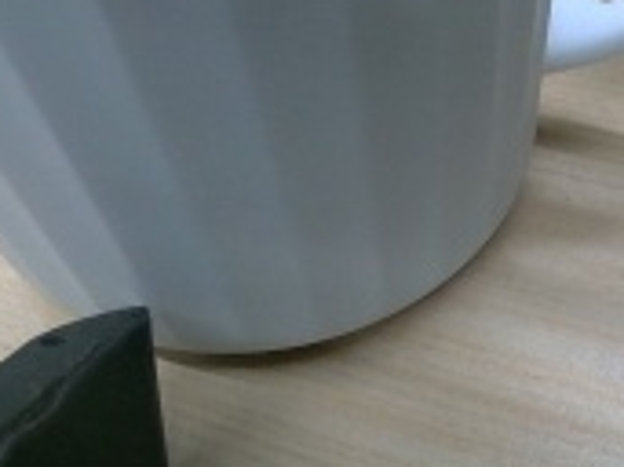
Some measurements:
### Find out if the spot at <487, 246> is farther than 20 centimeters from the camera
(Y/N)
N

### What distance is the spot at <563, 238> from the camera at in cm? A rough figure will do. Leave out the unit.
12

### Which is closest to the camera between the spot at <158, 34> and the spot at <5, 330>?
spot at <158, 34>

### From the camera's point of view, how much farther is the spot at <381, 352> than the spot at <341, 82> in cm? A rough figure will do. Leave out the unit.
3

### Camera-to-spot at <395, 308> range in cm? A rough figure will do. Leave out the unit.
11

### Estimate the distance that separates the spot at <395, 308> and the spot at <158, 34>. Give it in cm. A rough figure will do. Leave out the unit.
5

